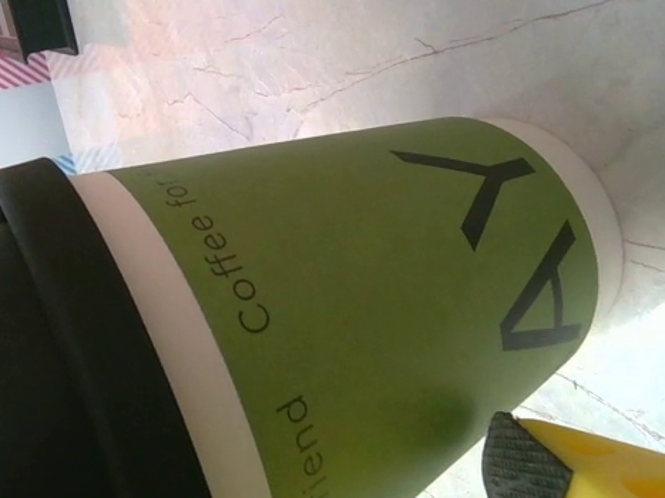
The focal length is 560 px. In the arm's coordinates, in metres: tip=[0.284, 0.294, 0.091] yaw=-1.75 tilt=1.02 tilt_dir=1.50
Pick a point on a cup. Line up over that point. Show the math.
Cup: at (355, 352)
Where the gripper would land: (572, 286)
Offset right in the image ≈ 0.009 m, ignoring height (the point only appears left of the landing spot because of the viewpoint)
Offset up in the image ≈ 0.025 m, ignoring height (the point only appears below the landing spot because of the viewpoint)
Image right, in the arm's axes = (cos(yaw), sin(yaw)) = (cos(-1.75), sin(-1.75)) = (-0.178, -0.984)
Image up, in the arm's axes = (-sin(yaw), cos(yaw)) = (0.984, -0.178)
Move = offset right × image right + offset up × image up = 0.009 × (-0.178, -0.984) + 0.025 × (0.984, -0.178) = (0.023, -0.013) m
Target = tip + move = (0.284, 0.294) + (0.023, -0.013) = (0.307, 0.281) m
Distance to move = √(0.023² + (-0.013)²) = 0.026 m
Already lined up (within 0.02 m)? 0.026 ≥ 0.02, so no
